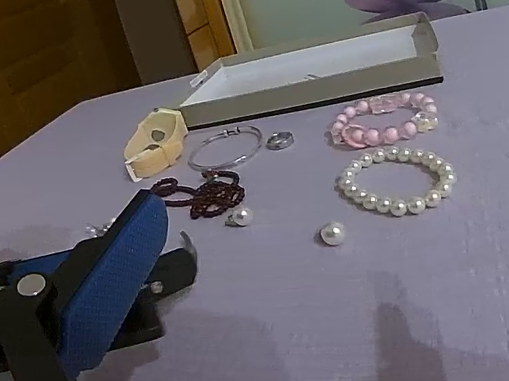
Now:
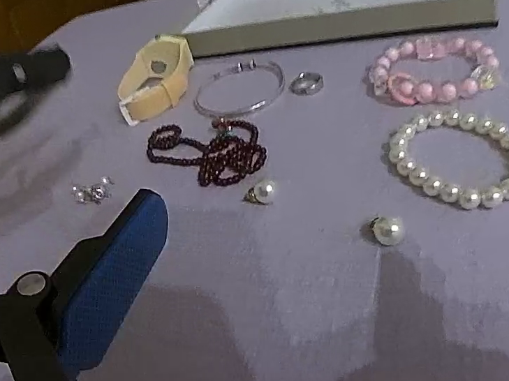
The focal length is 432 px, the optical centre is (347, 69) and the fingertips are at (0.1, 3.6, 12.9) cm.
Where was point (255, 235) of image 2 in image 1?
[233, 247]
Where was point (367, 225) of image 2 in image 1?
[317, 232]
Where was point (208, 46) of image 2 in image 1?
[199, 117]
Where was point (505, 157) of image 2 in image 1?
[431, 176]
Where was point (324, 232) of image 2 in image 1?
[285, 241]
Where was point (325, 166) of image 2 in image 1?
[290, 197]
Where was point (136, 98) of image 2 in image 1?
[139, 158]
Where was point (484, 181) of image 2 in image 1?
[412, 195]
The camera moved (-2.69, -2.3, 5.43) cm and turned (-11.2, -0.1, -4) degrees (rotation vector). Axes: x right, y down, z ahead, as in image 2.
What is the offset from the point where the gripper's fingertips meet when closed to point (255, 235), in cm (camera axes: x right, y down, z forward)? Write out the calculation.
Same point in image 1: (233, 247)
Lens distortion: large, but it mostly cancels out here
With the camera's turn undone = (233, 247) rotated by (11.2, 0.1, 4) degrees = (232, 147)
Disparity in y = 147 − 235 = -88 px
Pixels from centre = 147 − 69 = 78 px
Depth = (focal length × move down − pixels from centre × move ahead) / disparity = (432 × (-2.3) − 78 × 5.43) / (-88) = (-993.6 − 423.54) / (-88) = -1417.14 / (-88) = 16.1 cm
Right of the camera ≈ -3.6 cm
Down from the camera ≈ 6.7 cm
Offset = (right, down, depth) − fingertips = (-3.6, 6.7, 16.1) − (0.1, 3.6, 12.9) = (-3.7, 3.1, 3.2) cm
If I closed now, would that point be between the fingertips? no
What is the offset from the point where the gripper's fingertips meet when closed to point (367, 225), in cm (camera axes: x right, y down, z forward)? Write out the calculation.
Same point in image 1: (317, 232)
Lens distortion: small
With the camera's turn undone = (317, 232) rotated by (11.2, 0.1, 4) degrees = (311, 139)
Disparity in y = 139 − 225 = -86 px
Pixels from centre = 139 − 69 = 70 px
Depth = (focal length × move down − pixels from centre × move ahead) / disparity = (432 × (-2.3) − 70 × 5.43) / (-86) = (-993.6 − 380.1) / (-86) = -1373.7 / (-86) = 16.0 cm
Right of the camera ≈ 0.8 cm
Down from the camera ≈ 6.0 cm
Offset = (right, down, depth) − fingertips = (0.8, 6.0, 16.0) − (0.1, 3.6, 12.9) = (0.7, 2.4, 3.1) cm
If I closed now, would that point be between the fingertips? no
